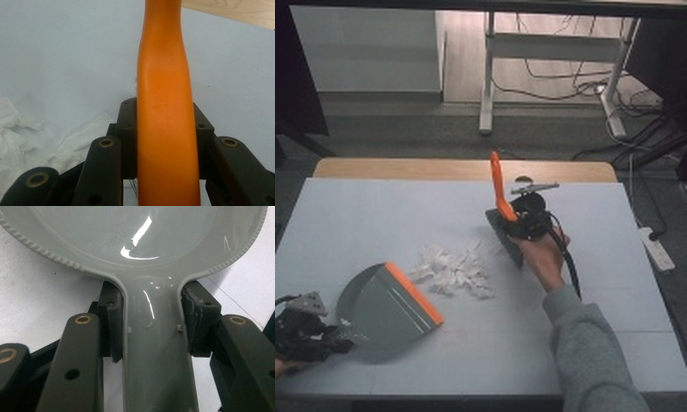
(1) Please tell me the depth of the scraps @ (5, 137) as seen from the camera. No need to be exact.
Solution: Seen from the camera, the scraps @ (5, 137) lie at a depth of 0.16 metres.
(2) Taking 0.4 metres as the threshold, is the surface at (115, 88) beyond it from the camera?
Solution: nope
(3) dist the surface at (11, 88) to the scraps @ (5, 137)? No need to be exact.
Solution: Measured in 3D, the distance from the surface at (11, 88) to the scraps @ (5, 137) is 0.08 metres.
(4) please estimate depth for the surface at (135, 189)
No need to be exact.
Solution: Judging by eye, the surface at (135, 189) is 0.14 metres from the camera.
(5) whats closer to the camera the surface at (79, 69) or the surface at (76, 155)
Solution: Between the surface at (79, 69) and the surface at (76, 155), the one that comes first in depth is the surface at (76, 155).
